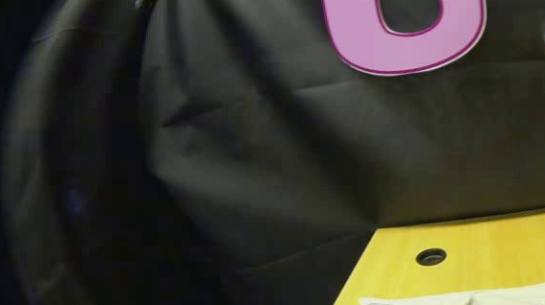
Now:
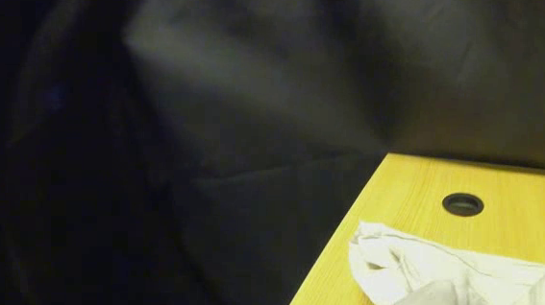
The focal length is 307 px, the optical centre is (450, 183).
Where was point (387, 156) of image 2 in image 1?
[376, 232]
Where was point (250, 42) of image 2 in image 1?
[251, 164]
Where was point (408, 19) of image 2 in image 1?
[356, 130]
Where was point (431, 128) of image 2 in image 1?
[399, 203]
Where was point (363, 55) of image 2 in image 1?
[334, 161]
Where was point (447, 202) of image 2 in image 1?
[420, 258]
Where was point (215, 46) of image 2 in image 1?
[226, 169]
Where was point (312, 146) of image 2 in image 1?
[318, 232]
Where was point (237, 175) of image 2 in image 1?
[268, 262]
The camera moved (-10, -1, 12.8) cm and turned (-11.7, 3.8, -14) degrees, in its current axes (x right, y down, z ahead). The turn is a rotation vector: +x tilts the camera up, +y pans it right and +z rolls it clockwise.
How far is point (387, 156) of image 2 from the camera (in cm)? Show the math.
Match in image 1: (376, 232)
Lens distortion: too large to triangulate
Depth by eye ≈ 48.0 cm
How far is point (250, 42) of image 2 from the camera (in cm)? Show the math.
Match in image 1: (251, 164)
Lens distortion: too large to triangulate
Depth by eye ≈ 31.4 cm
